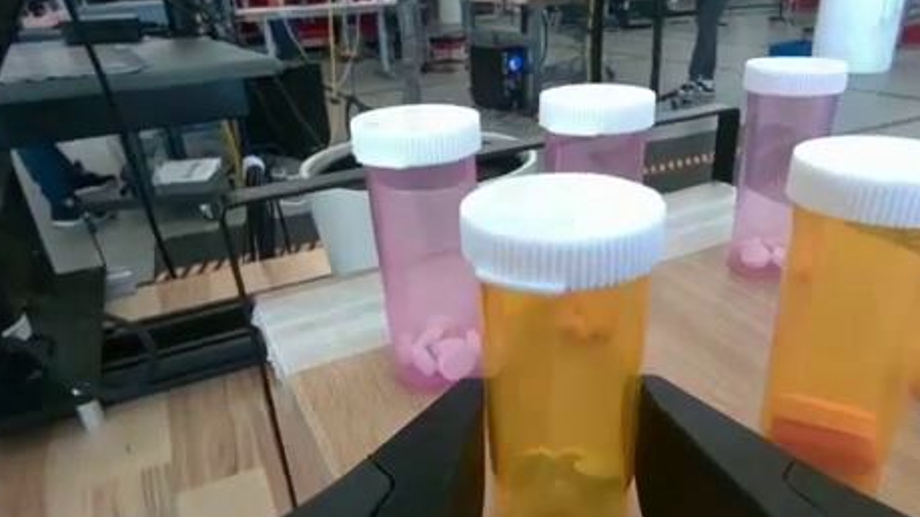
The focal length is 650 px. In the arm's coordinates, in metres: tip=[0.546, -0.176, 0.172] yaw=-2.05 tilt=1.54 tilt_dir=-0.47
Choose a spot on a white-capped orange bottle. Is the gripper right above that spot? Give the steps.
White-capped orange bottle: at (562, 401)
Going straight down, the gripper lands at: (561, 403)
Offset right in the picture ≈ -0.001 m
Offset up in the picture ≈ -0.016 m
Picture right, in the arm's axes = (cos(yaw), sin(yaw)) = (cos(-2.05), sin(-2.05)) = (-0.461, -0.887)
Picture up, in the arm's axes = (-sin(yaw), cos(yaw)) = (0.887, -0.461)
Move = offset right × picture right + offset up × picture up = -0.001 × (-0.461, -0.887) + (-0.016) × (0.887, -0.461) = (-0.014, 0.008) m
New position = tip + move = (0.546, -0.176) + (-0.014, 0.008) = (0.532, -0.168) m
Distance to move = √((-0.014)² + 0.008²) = 0.016 m
Lined up (within 0.02 m)? 0.016 < 0.02, so yes
